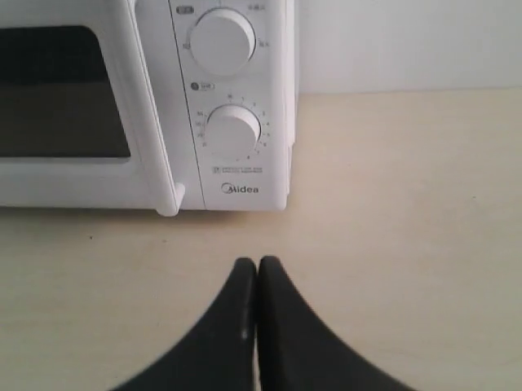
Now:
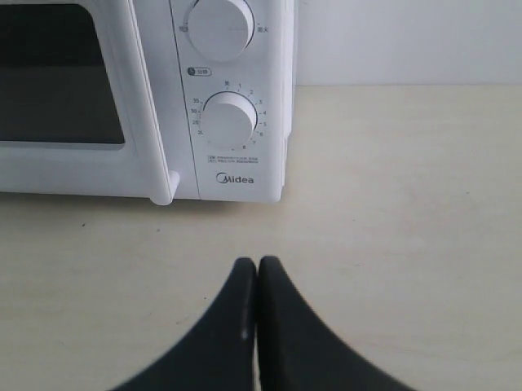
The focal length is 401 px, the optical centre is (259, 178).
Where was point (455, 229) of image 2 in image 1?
[460, 235]
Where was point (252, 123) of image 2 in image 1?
[255, 134]
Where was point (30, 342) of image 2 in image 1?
[42, 356]
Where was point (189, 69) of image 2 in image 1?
[193, 84]
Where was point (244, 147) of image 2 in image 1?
[248, 157]
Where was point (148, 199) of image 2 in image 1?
[153, 210]
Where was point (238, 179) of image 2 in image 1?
[243, 189]
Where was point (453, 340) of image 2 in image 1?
[460, 348]
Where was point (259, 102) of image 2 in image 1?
[262, 113]
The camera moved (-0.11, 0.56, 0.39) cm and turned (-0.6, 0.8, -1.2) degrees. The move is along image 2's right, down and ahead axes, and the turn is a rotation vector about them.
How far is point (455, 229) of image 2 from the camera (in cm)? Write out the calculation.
In image 1: (460, 235)
Lens distortion: small
Corrected for the turn = (460, 235) rotated by (0.6, -0.8, 1.2) degrees = (452, 234)
Disparity in y = 234 − 229 = 5 px, too small to triangulate
Depth ≈ 36.6 cm
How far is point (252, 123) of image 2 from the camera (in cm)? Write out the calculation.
In image 1: (255, 134)
Lens distortion: small
Corrected for the turn = (255, 134) rotated by (0.6, -0.8, 1.2) degrees = (250, 130)
Disparity in y = 130 − 123 = 7 px, too small to triangulate
Depth ≈ 32.0 cm
